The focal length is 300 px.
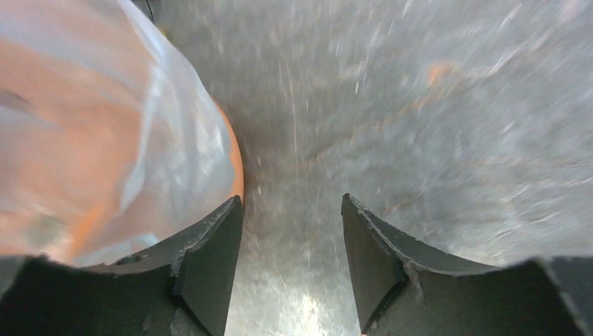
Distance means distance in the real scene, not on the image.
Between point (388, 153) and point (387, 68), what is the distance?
2.44 inches

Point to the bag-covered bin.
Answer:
(105,140)

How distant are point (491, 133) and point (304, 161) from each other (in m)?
0.12

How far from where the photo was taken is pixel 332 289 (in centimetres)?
20.1

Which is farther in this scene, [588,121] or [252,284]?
[252,284]

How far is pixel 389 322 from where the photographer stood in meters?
0.08

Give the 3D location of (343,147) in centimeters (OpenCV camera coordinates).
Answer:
(3.5, -1.5, 21.6)

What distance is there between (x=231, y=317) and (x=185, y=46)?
25.9cm

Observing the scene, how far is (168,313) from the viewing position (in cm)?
6.4

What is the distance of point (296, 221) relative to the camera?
0.22 m

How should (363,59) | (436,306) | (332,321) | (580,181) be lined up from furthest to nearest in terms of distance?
1. (363,59)
2. (332,321)
3. (580,181)
4. (436,306)

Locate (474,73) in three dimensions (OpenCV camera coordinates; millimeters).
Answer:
(113, -60, 188)

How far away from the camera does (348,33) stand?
9.08 inches

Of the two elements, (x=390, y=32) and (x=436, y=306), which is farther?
(x=390, y=32)

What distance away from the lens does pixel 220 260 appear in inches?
4.15

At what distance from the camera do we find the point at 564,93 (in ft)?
0.55

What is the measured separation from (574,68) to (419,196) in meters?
0.11

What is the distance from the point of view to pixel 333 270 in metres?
0.20
